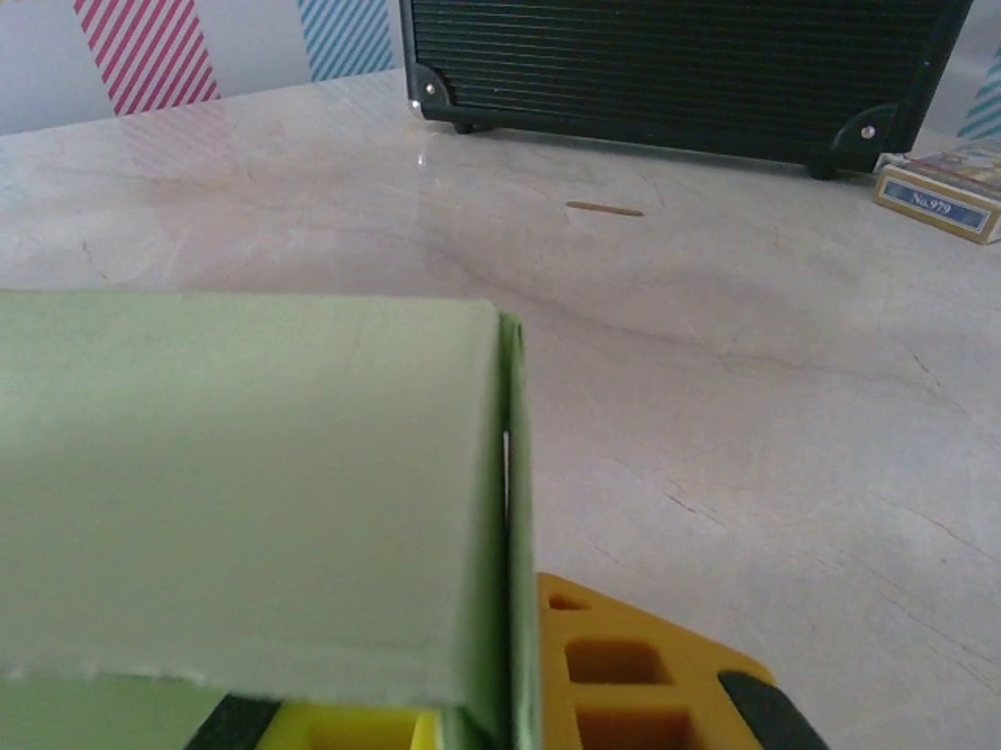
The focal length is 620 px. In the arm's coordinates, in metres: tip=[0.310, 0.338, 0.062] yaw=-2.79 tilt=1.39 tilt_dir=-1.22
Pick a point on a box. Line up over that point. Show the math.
Box: at (266, 499)
Where the gripper would land: (502, 747)
Offset right in the image ≈ -0.022 m
Offset up in the image ≈ -0.015 m (measured in the arm's xy plane; from this camera angle, the point appears above the landing spot)
Image right, in the arm's axes = (cos(yaw), sin(yaw)) = (cos(-2.79), sin(-2.79)) = (-0.939, -0.344)
Image up, in the arm's axes = (-sin(yaw), cos(yaw)) = (0.344, -0.939)
Move = offset right × image right + offset up × image up = -0.022 × (-0.939, -0.344) + (-0.015) × (0.344, -0.939) = (0.015, 0.022) m
Goal = tip + move = (0.310, 0.338) + (0.015, 0.022) = (0.325, 0.360) m
Length of the move = √(0.015² + 0.022²) = 0.027 m
Lined up before moving (within 0.02 m)? 0.027 ≥ 0.02, so no
